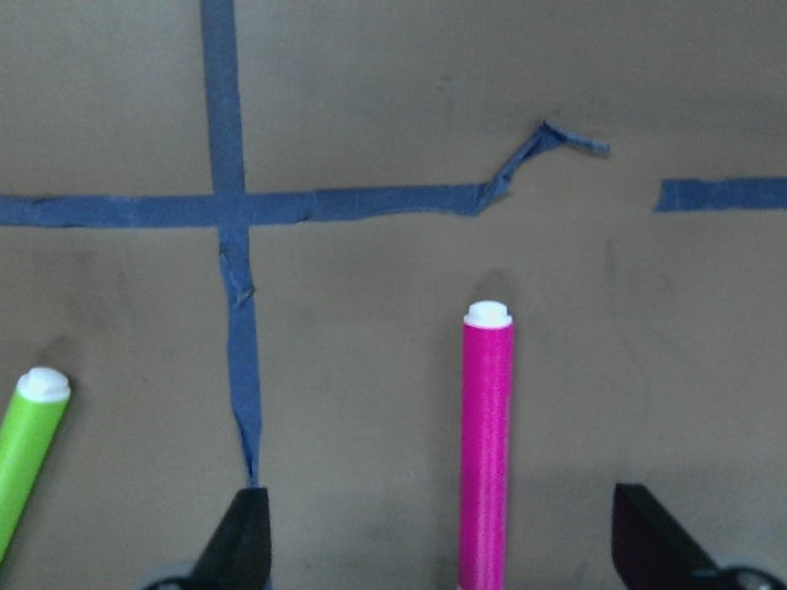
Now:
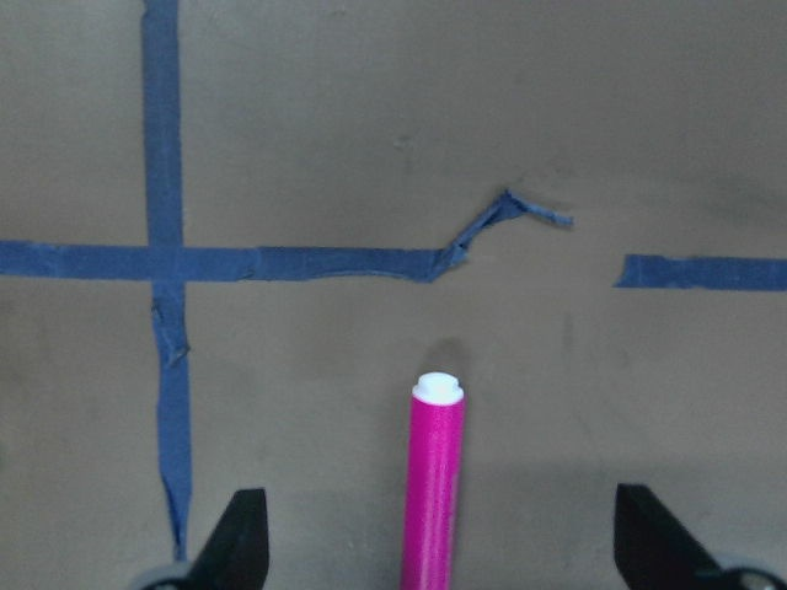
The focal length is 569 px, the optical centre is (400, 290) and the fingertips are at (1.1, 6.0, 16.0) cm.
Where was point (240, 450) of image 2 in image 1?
[305, 384]
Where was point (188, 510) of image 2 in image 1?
[259, 443]
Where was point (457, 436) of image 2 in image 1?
[508, 359]
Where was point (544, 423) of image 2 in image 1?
[590, 348]
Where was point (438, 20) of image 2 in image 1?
out of view
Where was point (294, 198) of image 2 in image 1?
[345, 142]
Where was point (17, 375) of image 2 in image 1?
[100, 321]
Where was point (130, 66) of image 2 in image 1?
[191, 26]
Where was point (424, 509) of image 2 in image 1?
[480, 430]
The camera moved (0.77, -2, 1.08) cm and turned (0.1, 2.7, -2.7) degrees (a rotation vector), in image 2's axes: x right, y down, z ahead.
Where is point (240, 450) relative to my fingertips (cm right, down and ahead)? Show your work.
In image 1: (305, 384)
Lens distortion: small
With the camera's turn undone = (305, 384) rotated by (-0.1, -2.7, 2.7) degrees = (273, 381)
Disparity in y = 381 − 450 = -69 px
Pixels from centre = 381 − 290 = 91 px
Depth = (focal length × move down − pixels from centre × move ahead) / disparity = (569 × (-2) − 91 × 1.08) / (-69) = (-1138 − 98.28) / (-69) = -1236.28 / (-69) = 17.9 cm
Right of the camera = (x − centre x) × depth / focal length = (240 − 400) × 17.9 / 569 = -5.0 cm
Down from the camera = (y − centre y) × depth / focal length = (450 − 290) × 17.9 / 569 = 5.0 cm
Offset = (right, down, depth) − fingertips = (-5.0, 5.0, 17.9) − (1.1, 6.0, 16.0) = (-6.1, -1.0, 1.9) cm
Would closing now pinch that exact spot? no
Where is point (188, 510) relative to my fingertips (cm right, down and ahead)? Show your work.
In image 1: (259, 443)
Lens distortion: small
With the camera's turn undone = (259, 443) rotated by (-0.1, -2.7, 2.7) degrees = (223, 439)
Disparity in y = 439 − 510 = -71 px
Pixels from centre = 439 − 290 = 149 px
Depth = (focal length × move down − pixels from centre × move ahead) / disparity = (569 × (-2) − 149 × 1.08) / (-71) = (-1138 − 160.92) / (-71) = -1298.92 / (-71) = 18.3 cm
Right of the camera = (x − centre x) × depth / focal length = (188 − 400) × 18.3 / 569 = -6.8 cm
Down from the camera = (y − centre y) × depth / focal length = (510 − 290) × 18.3 / 569 = 7.1 cm
Offset = (right, down, depth) − fingertips = (-6.8, 7.1, 18.3) − (1.1, 6.0, 16.0) = (-7.9, 1.1, 2.3) cm
Would closing now pinch that exact spot? no
